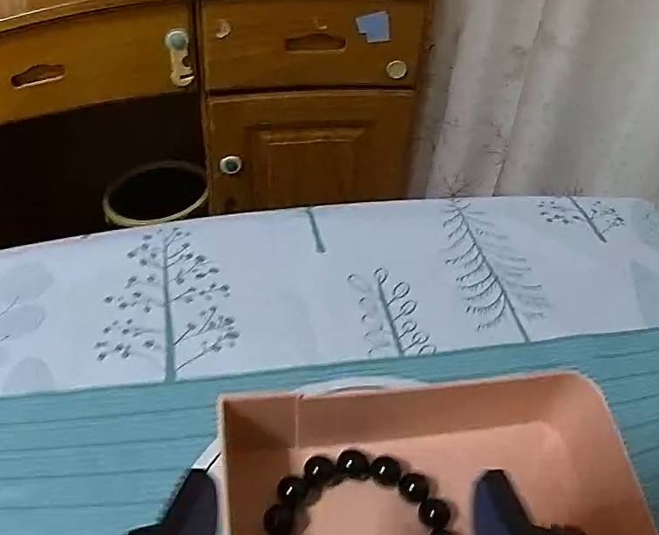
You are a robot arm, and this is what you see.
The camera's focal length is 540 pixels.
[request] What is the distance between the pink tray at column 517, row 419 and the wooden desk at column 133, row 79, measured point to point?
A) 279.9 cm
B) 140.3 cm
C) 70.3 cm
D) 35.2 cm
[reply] C) 70.3 cm
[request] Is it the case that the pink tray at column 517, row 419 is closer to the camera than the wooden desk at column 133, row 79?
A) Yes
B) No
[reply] A) Yes
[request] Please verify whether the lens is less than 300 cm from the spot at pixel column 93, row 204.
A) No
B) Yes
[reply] B) Yes
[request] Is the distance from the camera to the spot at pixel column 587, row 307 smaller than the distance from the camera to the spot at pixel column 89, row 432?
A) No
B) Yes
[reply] A) No
